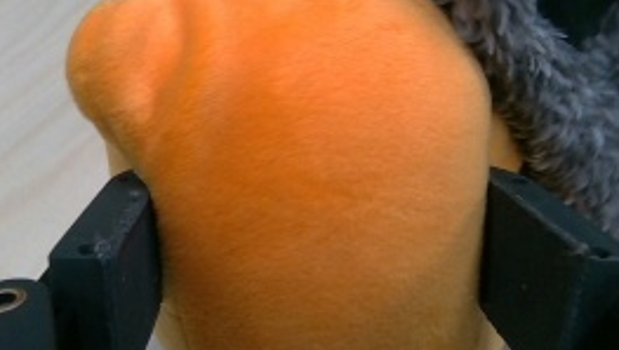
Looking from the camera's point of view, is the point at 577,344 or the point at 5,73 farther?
the point at 5,73

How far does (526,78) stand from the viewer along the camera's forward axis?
0.329 ft

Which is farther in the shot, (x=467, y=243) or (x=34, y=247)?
(x=34, y=247)

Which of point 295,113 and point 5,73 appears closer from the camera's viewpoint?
point 295,113

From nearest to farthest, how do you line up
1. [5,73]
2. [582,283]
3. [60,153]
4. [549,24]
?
[582,283]
[549,24]
[60,153]
[5,73]

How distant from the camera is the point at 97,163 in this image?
218 mm

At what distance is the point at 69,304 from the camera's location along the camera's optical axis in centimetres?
6.4

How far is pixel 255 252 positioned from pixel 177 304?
18 millimetres

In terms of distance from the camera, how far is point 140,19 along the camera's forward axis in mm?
82

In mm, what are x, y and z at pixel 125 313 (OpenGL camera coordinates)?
(-26, -19, -70)

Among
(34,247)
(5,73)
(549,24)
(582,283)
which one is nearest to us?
(582,283)

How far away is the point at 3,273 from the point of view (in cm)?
18.1

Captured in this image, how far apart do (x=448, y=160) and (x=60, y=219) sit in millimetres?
171

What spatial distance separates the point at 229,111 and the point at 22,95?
8.71 inches

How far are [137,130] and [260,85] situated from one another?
0.02 m

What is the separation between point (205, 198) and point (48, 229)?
147mm

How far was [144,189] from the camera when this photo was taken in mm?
83

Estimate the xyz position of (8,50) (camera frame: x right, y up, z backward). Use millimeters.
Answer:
(-171, 71, -275)

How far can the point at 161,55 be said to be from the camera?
81 mm

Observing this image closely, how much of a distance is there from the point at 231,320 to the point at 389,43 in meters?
0.05

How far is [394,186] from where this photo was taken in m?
0.08

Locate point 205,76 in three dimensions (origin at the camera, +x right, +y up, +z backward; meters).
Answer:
(-0.016, 0.015, -0.078)

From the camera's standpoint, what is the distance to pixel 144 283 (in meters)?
0.08
